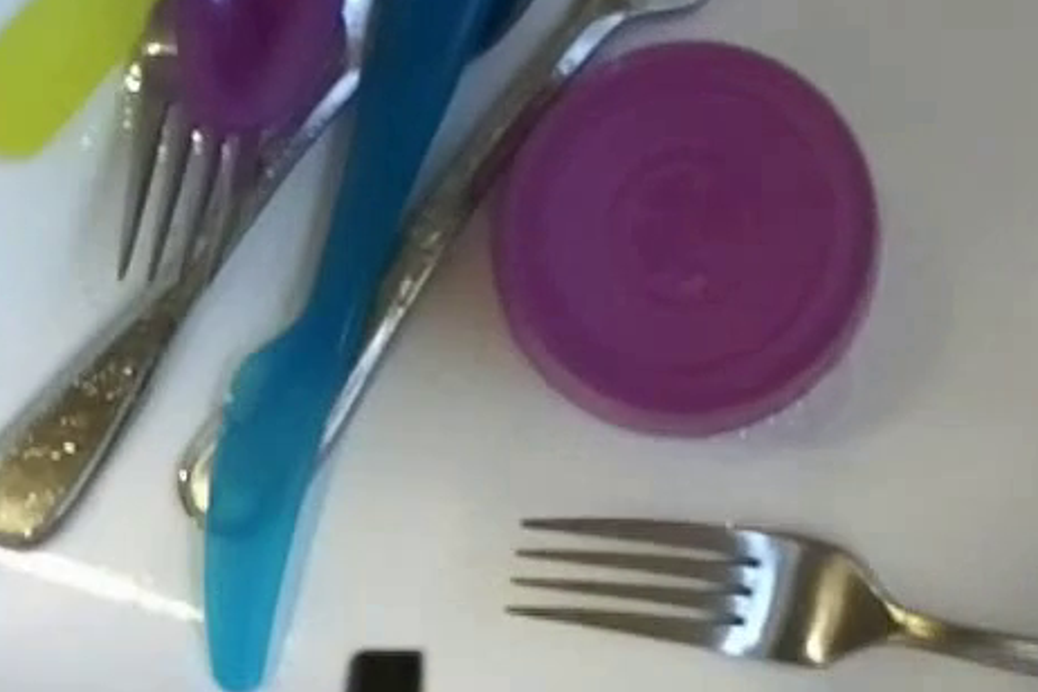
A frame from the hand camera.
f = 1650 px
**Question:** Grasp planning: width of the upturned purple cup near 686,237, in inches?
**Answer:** 2.4 inches

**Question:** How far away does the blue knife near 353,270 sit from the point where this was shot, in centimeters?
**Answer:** 33.7 centimeters

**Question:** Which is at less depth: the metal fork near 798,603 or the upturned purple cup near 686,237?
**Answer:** The upturned purple cup

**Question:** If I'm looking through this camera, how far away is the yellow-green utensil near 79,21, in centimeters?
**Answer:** 33.6 centimeters

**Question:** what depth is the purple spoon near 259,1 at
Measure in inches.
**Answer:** 12.6 inches

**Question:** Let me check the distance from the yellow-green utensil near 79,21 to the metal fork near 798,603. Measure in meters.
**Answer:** 0.189 meters

